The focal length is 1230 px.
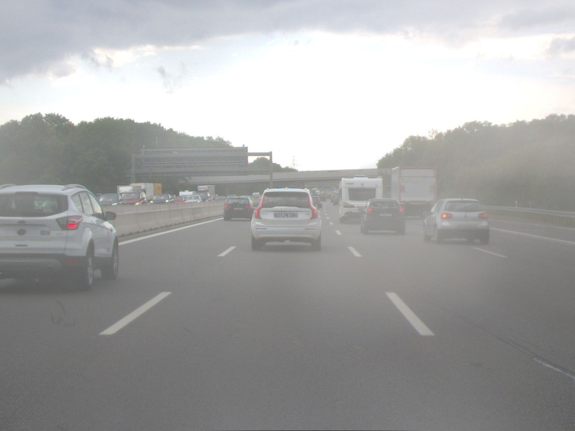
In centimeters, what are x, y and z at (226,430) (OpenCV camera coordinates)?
(-39, 139, 798)

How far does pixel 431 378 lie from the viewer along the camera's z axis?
10.3 metres

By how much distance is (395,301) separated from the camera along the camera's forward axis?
17866 mm

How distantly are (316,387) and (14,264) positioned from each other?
8.42 meters

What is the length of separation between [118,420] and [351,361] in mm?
3530

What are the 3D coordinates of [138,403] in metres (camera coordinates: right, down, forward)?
(-1.11, 1.39, 9.19)

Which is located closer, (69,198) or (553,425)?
(553,425)

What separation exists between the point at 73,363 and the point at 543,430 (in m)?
4.66

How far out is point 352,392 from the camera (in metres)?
9.73

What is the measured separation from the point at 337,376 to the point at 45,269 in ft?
25.1

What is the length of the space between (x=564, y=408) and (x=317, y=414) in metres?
1.80

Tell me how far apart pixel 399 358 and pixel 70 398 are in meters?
3.56

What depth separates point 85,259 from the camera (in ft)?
56.5

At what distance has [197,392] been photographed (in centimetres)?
954

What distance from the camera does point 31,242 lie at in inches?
676

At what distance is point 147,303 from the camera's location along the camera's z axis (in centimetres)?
1726

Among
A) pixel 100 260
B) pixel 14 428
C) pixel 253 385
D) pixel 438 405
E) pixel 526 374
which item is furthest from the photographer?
pixel 100 260

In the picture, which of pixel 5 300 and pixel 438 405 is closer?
pixel 438 405

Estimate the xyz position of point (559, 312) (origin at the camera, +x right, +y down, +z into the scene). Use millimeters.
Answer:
(3629, 1286, 16420)

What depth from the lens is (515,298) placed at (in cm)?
1867

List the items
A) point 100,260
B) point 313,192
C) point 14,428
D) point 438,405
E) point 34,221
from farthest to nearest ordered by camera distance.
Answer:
point 313,192 > point 100,260 > point 34,221 > point 438,405 > point 14,428

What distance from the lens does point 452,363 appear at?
1126 cm

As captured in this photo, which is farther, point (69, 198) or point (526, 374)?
point (69, 198)
